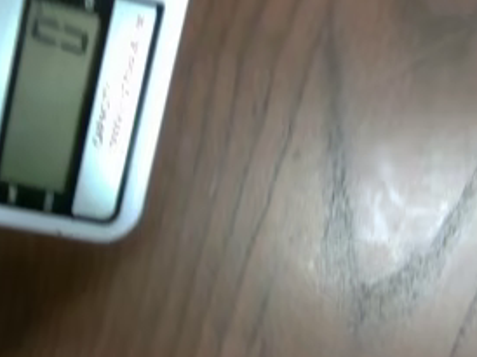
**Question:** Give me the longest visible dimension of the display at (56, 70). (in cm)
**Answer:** 5.3

